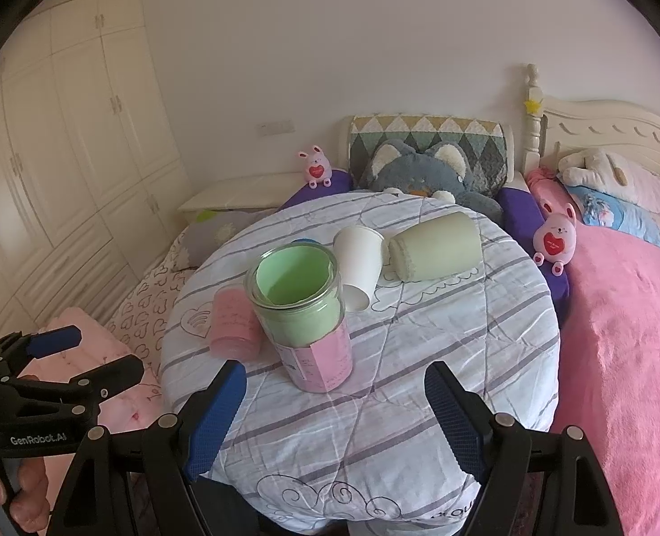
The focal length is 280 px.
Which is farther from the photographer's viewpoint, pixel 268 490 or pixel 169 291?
pixel 169 291

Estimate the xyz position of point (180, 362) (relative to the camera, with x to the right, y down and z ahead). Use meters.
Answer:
(-0.191, 0.116, 0.299)

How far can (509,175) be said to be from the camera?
0.877 meters

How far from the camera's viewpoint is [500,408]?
0.191 meters

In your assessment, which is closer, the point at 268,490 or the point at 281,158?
the point at 268,490

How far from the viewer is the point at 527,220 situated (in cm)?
65.6

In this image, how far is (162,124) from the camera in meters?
1.603

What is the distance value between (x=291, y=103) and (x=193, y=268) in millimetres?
1005

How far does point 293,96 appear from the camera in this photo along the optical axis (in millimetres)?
1264

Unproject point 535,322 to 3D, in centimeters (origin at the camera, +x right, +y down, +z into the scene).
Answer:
(24.0, 5.8, 25.4)

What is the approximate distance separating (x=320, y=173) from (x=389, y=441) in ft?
3.229

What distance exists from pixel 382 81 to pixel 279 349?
1.287m

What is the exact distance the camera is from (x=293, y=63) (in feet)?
3.726

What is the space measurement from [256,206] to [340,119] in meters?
0.607

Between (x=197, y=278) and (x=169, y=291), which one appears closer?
(x=197, y=278)

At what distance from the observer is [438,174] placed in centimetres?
89.8

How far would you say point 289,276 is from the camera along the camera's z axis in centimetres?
21.8

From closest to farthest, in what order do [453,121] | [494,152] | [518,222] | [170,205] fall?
[518,222]
[494,152]
[453,121]
[170,205]

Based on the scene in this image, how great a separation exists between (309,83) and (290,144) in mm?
387

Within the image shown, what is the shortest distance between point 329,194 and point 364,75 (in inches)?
25.72

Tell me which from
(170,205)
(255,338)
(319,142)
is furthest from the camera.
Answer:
(170,205)

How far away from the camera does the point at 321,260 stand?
0.669 feet

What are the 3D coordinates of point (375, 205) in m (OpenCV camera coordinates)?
(0.089, -0.123, 0.529)
